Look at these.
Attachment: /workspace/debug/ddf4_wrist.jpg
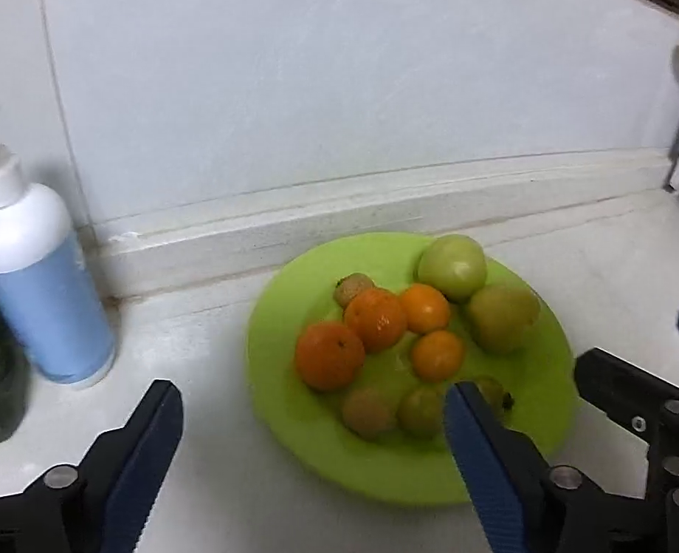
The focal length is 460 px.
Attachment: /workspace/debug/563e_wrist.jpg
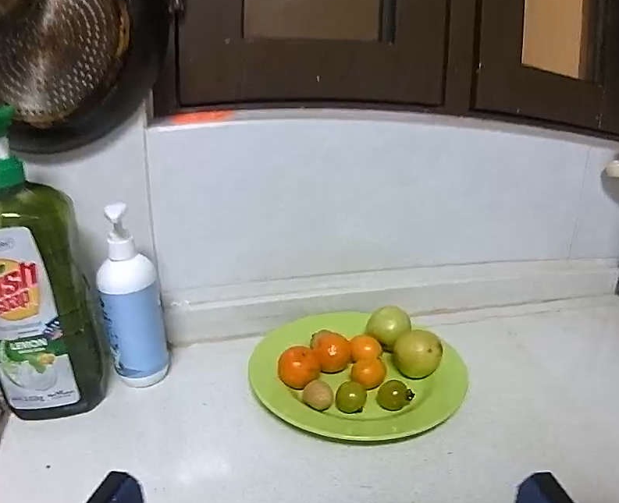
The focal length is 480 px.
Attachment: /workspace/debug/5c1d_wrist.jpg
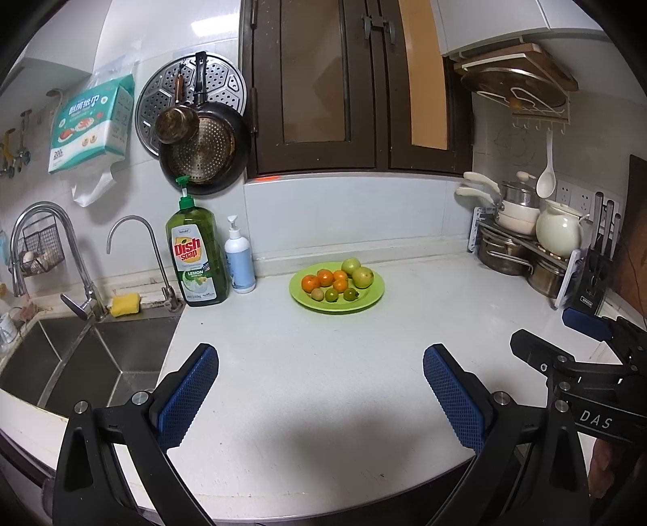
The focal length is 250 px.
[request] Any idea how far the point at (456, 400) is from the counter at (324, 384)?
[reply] My estimate is 29.9 cm.
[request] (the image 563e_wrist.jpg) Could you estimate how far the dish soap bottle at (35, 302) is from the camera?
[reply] 36.4 cm or so.
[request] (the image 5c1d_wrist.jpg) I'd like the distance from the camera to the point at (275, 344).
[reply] I'd estimate 42.6 cm.
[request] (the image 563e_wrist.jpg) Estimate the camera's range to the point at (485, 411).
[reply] I'd estimate 42.8 cm.
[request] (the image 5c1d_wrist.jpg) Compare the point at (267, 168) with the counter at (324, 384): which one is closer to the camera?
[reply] The counter at (324, 384) is in front.
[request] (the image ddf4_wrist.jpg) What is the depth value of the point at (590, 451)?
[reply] Its depth is about 25.0 cm.
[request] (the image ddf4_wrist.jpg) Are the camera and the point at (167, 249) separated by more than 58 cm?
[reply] No.
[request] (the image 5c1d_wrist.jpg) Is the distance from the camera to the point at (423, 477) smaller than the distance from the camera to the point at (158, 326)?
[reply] Yes.
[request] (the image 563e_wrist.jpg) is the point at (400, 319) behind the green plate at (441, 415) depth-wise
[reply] Yes.
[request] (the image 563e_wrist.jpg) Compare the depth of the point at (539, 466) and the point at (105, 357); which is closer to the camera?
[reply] The point at (539, 466) is nearer.
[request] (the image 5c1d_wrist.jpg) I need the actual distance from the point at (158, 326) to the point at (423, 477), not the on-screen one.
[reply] Approximately 63.4 cm.
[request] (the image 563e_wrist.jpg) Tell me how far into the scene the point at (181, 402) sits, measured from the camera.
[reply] The camera is 44.1 cm from the point at (181, 402).
